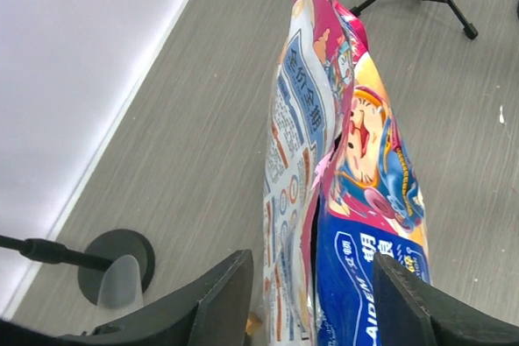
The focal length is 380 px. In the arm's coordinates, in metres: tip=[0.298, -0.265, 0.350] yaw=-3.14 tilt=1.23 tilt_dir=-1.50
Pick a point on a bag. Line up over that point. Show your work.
Bag: pixel (344, 212)
Going straight down, the gripper lands at: (329, 280)
Gap right in the picture ~ 0.006 m
Gap up in the picture ~ 0.046 m
Picture right, in the arm's axes = (cos(yaw), sin(yaw)) = (cos(-3.14), sin(-3.14)) = (-1.000, -0.002)
Picture up, in the arm's axes = (-sin(yaw), cos(yaw)) = (0.002, -1.000)
Move = gap right * picture right + gap up * picture up = 0.006 * (-1.000, -0.002) + 0.046 * (0.002, -1.000) = (-0.006, -0.046) m
Target = tip + move = (0.298, -0.265) + (-0.006, -0.046) = (0.292, -0.311) m
Length of the move = sqrt((-0.006)**2 + (-0.046)**2) = 0.046 m
Lined up before moving (within 0.02 m)? 0.046 >= 0.02, so no
